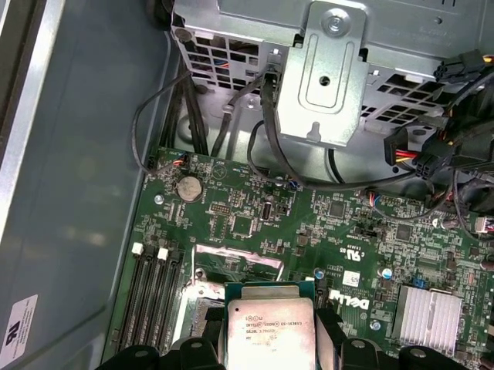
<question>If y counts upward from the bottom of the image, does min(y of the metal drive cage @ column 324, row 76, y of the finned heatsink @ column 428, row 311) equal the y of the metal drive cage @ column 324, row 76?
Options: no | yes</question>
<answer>no</answer>
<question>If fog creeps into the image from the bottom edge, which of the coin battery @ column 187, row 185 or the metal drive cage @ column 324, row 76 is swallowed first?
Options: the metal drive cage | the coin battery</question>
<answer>the coin battery</answer>
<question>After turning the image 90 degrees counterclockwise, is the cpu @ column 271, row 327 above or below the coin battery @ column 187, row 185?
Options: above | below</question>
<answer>above</answer>
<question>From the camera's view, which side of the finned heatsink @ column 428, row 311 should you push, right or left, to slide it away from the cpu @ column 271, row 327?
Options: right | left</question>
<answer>left</answer>
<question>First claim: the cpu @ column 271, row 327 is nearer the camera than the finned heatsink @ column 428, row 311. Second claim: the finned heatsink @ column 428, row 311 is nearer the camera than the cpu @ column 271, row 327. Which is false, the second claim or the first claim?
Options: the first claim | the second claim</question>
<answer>the second claim</answer>
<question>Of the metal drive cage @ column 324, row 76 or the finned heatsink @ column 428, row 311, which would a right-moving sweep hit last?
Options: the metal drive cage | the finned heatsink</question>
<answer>the finned heatsink</answer>
